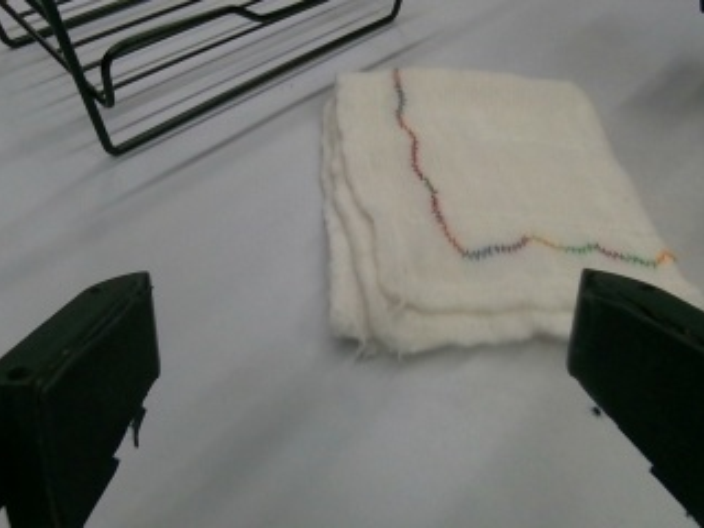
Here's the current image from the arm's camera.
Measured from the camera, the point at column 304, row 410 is 6.3 inches away.
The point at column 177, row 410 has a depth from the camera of 6.0 inches.
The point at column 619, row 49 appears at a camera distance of 12.5 inches.
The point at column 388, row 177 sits 8.1 inches from the camera.
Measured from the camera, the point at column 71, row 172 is 7.9 inches away.
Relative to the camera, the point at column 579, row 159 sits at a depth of 8.8 inches.
